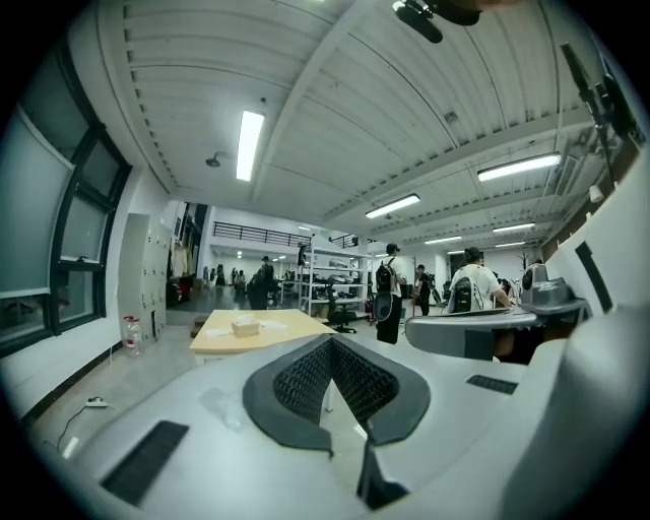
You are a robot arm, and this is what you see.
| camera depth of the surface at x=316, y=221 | 3904 mm |
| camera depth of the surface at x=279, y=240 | 5299 mm |
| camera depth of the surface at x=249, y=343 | 775 mm |
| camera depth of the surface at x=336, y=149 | 1726 mm |
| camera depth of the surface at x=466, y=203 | 2493 mm |
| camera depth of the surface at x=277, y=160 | 1943 mm |
